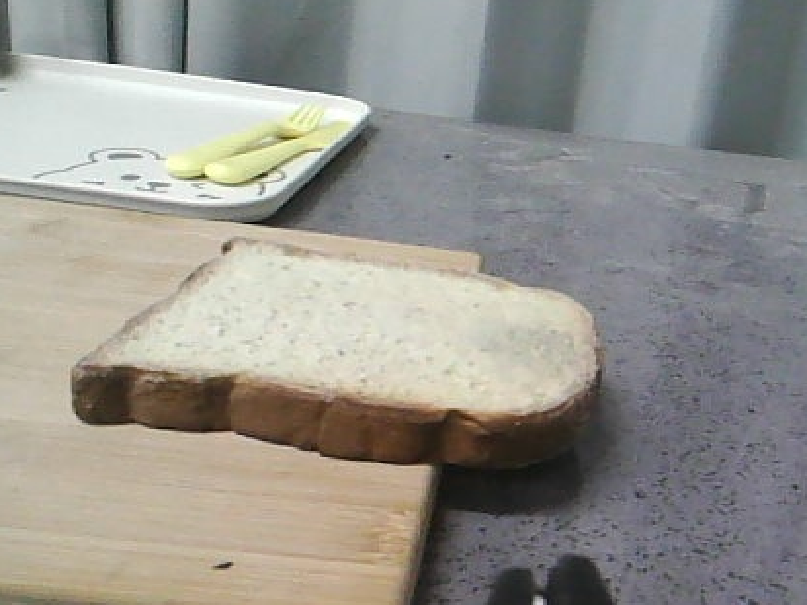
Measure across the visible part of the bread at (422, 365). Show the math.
Physical span ~ 13.8 cm
Edge pixels: (126, 325), (597, 389)
Apparent span = sqrt((597 - 126)**2 + (389 - 325)**2) = 475 px
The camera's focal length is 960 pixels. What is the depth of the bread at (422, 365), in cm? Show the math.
Distance = focal length * physical span / apparent span = 960 * 13.8 / 475 = 27.9 cm
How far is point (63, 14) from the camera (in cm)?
71.4
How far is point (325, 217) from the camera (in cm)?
49.7
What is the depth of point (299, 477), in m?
0.25
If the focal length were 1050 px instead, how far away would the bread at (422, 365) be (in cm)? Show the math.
Distance = focal length * physical span / apparent span = 1050 * 13.8 / 475 = 30.5 cm
